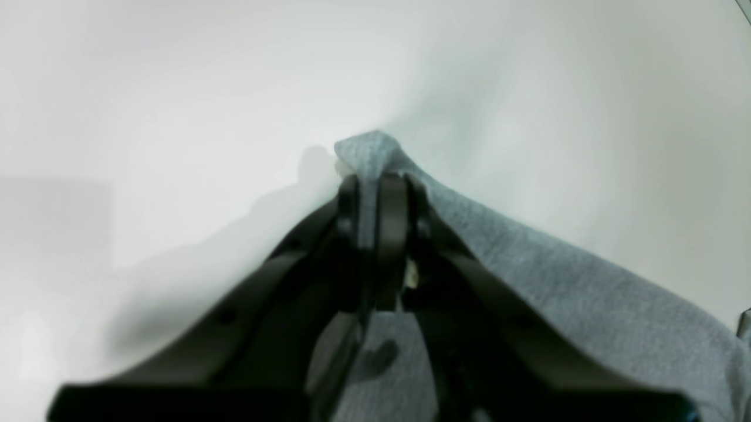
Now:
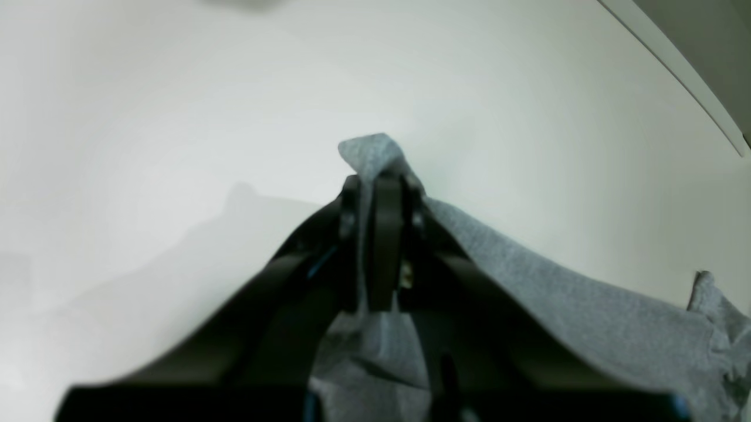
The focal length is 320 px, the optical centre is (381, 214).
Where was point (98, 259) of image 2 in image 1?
out of view
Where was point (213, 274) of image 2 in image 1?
[92, 279]
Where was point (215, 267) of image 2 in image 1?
[94, 270]
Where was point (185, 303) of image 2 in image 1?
[54, 323]
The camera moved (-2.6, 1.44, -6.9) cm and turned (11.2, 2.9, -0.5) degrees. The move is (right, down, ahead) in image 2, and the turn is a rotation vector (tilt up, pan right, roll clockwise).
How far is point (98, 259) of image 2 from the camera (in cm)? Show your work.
In image 1: out of view, so can't triangulate
Depth ≈ 16.3 cm
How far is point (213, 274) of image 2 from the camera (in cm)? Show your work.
In image 1: (92, 279)
Lens distortion: small
Corrected for the turn = (92, 279) rotated by (-11.2, -2.9, 0.5) degrees = (40, 350)
Parallax in x = 40 − 213 = -173 px
Pixels from centre = 40 − 381 = -341 px
Depth = (focal length × move right − pixels from centre × move ahead) ÷ parallax = (320 × (-2.6) − (-341) × (-6.9)) ÷ (-173) = (-832 − 2352.9) ÷ (-173) = -3184.9 ÷ (-173) = 18.4 cm
